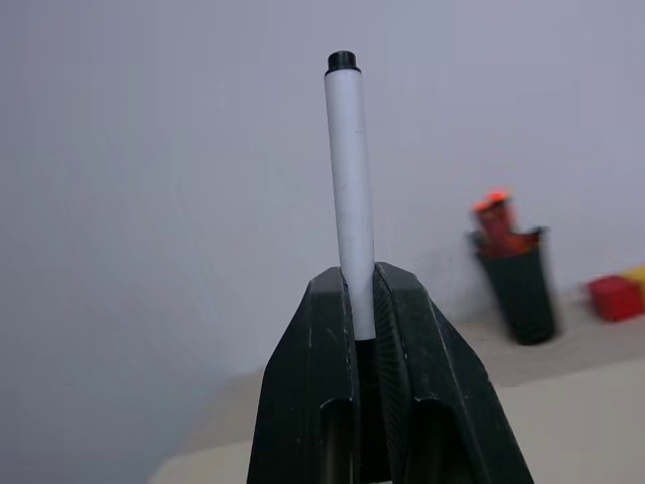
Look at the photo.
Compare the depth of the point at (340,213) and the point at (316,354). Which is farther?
point at (340,213)

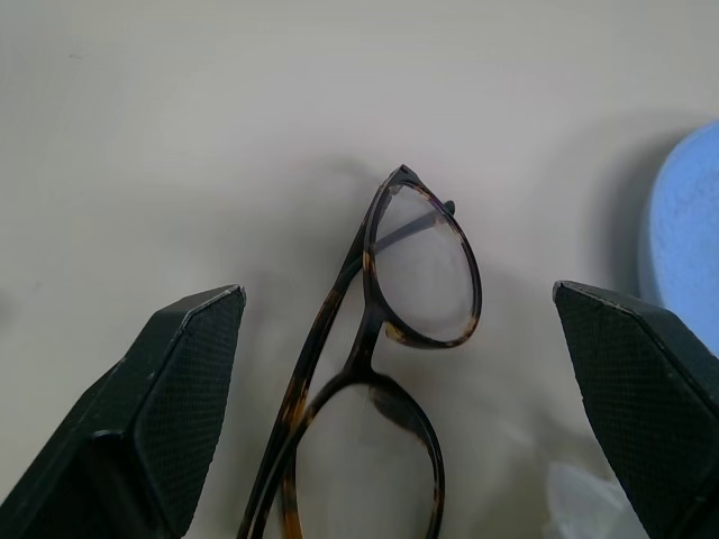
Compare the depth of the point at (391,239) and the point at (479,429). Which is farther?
point at (391,239)

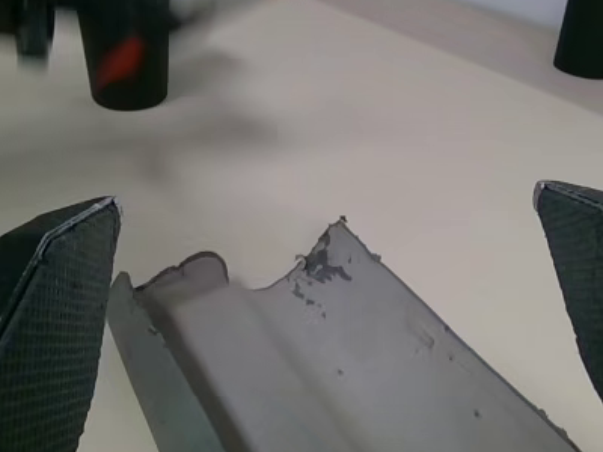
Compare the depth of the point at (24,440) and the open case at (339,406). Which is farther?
open case at (339,406)

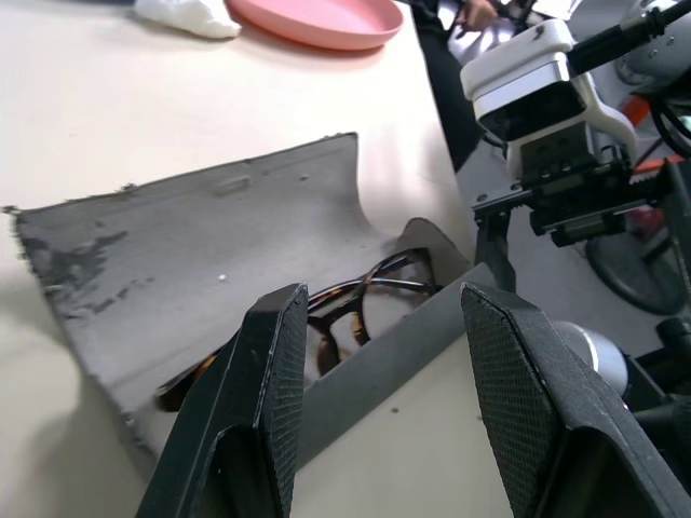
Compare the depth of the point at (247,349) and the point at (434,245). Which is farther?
point at (434,245)

